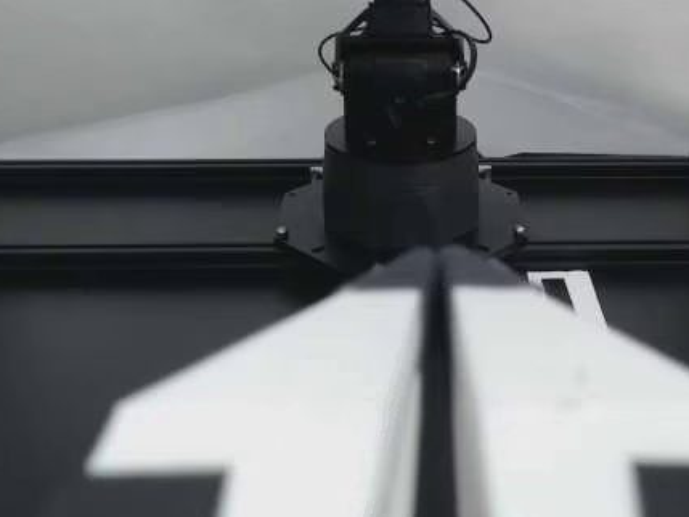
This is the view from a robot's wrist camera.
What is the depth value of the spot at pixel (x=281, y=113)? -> Its depth is about 98.9cm.
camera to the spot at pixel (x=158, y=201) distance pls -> The depth is 89.9cm.
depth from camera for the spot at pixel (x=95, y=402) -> Around 64.4cm.
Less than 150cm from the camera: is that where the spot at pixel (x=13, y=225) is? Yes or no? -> yes
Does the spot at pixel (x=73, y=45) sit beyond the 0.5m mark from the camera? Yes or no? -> yes
